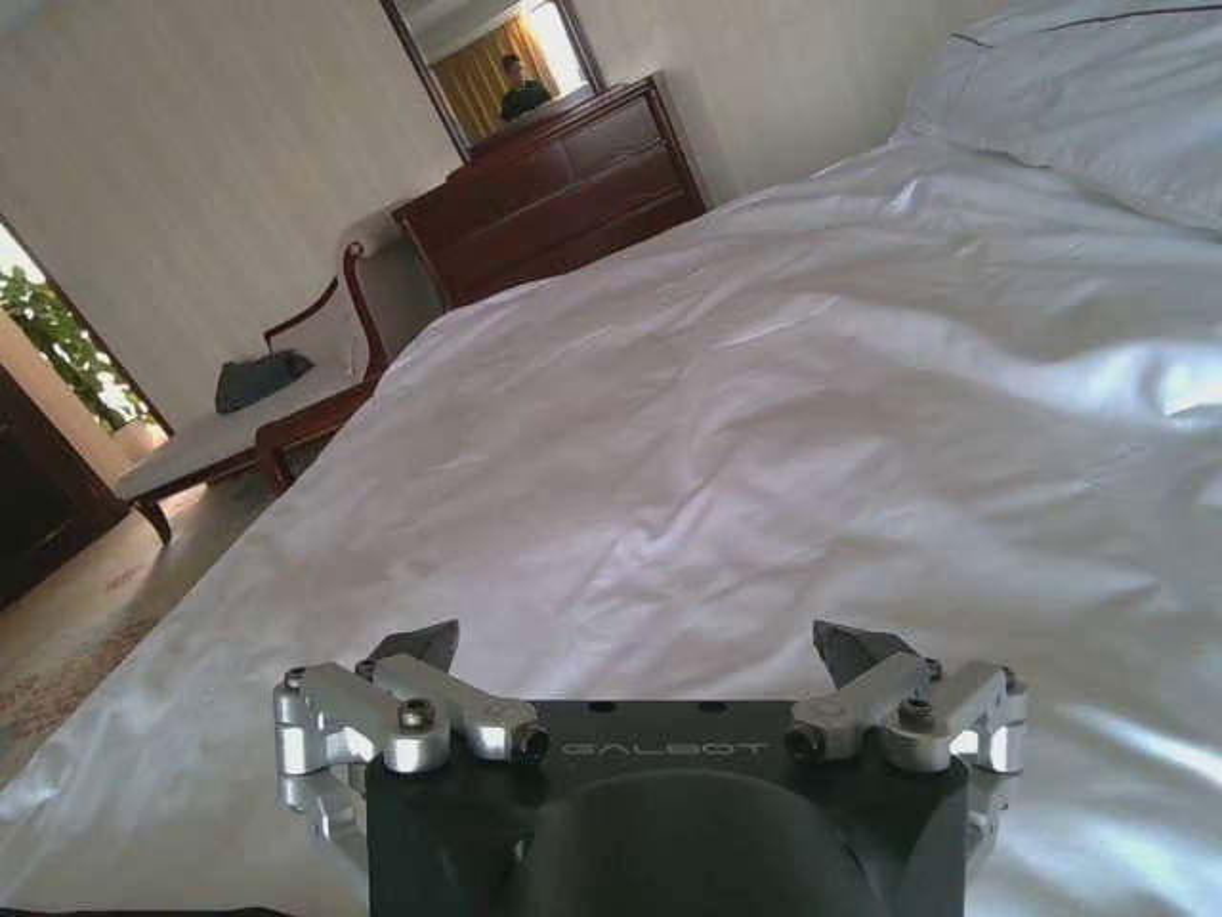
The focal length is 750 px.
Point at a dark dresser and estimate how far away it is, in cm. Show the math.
Pixel: (564, 191)
Endpoints: (419, 251), (679, 141)
Size in the image = √((679 - 419)² + (251 - 141)²) = 282 px
Real size ≈ 113.9 cm
Depth = focal length · real size / size in the image = 750 · 113.9 / 282 = 302.9 cm
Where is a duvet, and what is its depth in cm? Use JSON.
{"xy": [764, 383], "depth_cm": 65.6}
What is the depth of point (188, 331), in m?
3.971
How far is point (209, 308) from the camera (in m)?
3.888
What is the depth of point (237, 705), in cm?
58.8
